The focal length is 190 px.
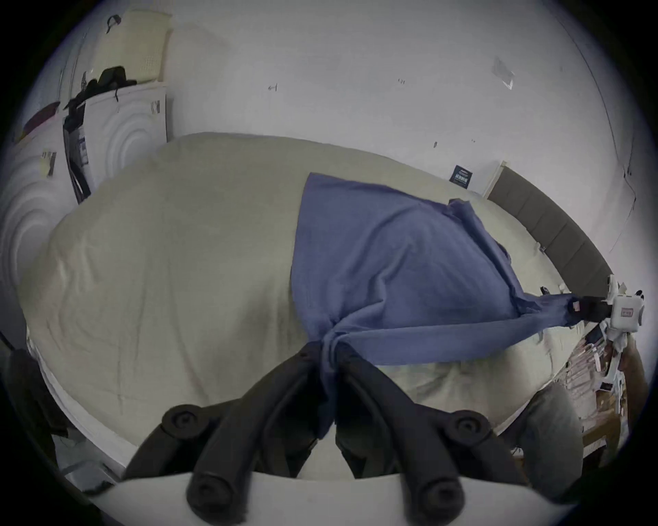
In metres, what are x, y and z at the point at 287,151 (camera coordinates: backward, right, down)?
(-0.629, -0.154, -0.413)

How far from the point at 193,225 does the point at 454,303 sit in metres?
0.432

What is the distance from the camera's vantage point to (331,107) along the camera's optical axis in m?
0.806

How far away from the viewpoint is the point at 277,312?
0.673ft

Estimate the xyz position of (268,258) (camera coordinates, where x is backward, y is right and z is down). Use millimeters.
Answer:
(-252, -81, -7)

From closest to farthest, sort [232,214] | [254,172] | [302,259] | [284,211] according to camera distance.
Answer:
[302,259] < [232,214] < [284,211] < [254,172]

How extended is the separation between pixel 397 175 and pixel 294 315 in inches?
28.73

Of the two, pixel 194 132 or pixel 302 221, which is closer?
pixel 302 221

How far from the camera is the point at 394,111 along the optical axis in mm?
815

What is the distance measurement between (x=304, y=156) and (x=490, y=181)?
4.637 feet

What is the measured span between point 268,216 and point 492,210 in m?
1.213

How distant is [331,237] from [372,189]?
0.763ft

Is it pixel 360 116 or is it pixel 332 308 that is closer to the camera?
pixel 332 308

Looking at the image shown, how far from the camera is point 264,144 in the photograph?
2.206 feet

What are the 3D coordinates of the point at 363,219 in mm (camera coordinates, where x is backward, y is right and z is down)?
(-347, 63, -81)

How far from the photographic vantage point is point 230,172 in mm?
410

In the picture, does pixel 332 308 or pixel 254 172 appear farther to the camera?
pixel 254 172

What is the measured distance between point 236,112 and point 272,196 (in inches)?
35.39

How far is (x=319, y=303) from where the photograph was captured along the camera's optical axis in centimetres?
22.4

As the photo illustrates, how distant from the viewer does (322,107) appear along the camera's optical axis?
0.805 meters

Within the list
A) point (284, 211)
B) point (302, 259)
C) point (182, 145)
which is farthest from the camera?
point (182, 145)

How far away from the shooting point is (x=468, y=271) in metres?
0.323

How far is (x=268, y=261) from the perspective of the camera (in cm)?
24.8
